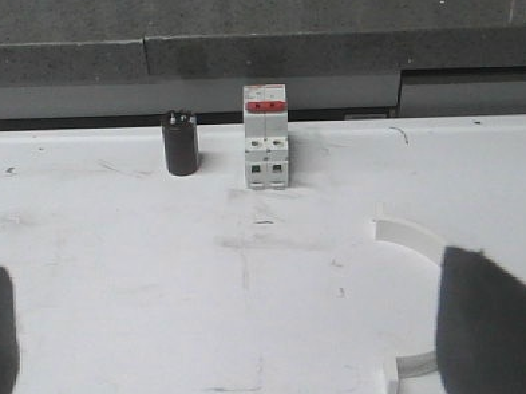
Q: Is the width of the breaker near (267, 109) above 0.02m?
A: yes
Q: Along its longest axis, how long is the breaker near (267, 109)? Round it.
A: Maybe 0.08m.
